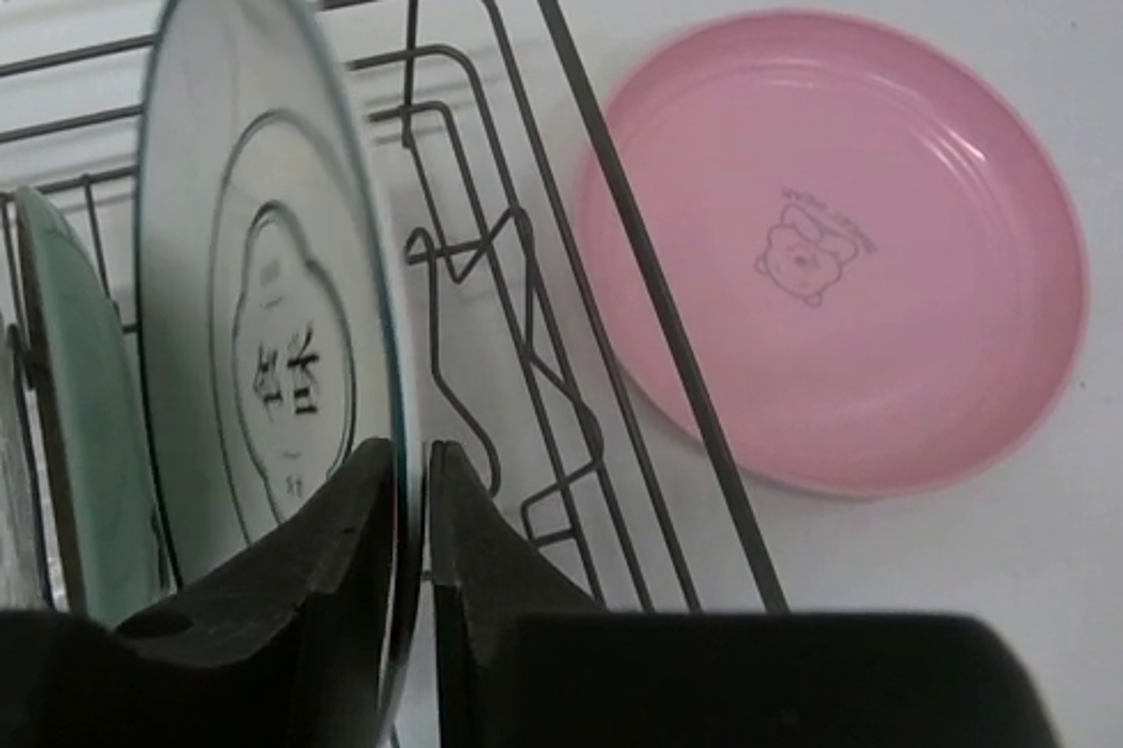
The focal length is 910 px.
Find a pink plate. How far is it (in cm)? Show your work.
Pixel: (862, 219)
Opposite edges: (780, 12), (959, 475)
Size in the image = √((959 − 780)² + (475 − 12)²) = 496 px
Actual size ≈ 19.6 cm
Depth = focal length × actual size ÷ size in the image = 910 × 19.6 ÷ 496 = 36.0 cm
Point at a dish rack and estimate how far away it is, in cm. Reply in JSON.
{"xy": [458, 102], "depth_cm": 37.4}
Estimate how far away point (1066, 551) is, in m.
0.333
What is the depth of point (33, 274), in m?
0.201
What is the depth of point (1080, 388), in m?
0.353
